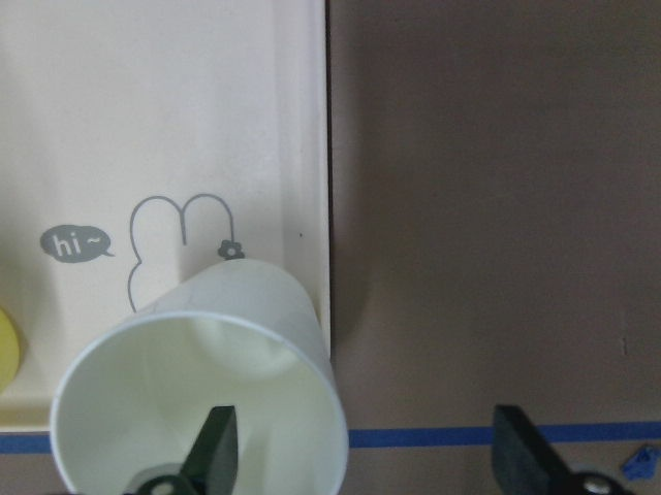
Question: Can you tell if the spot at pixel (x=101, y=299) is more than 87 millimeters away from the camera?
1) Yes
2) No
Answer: 1

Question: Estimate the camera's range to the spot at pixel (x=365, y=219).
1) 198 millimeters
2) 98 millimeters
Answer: 1

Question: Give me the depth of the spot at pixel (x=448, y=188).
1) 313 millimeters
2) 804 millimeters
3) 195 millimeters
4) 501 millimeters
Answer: 3

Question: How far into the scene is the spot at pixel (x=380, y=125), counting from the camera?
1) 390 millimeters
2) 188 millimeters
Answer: 2

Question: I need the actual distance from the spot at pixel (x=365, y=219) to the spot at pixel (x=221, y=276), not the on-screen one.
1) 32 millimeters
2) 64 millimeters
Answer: 2

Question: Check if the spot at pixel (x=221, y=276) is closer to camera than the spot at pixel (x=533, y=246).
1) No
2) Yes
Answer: 2

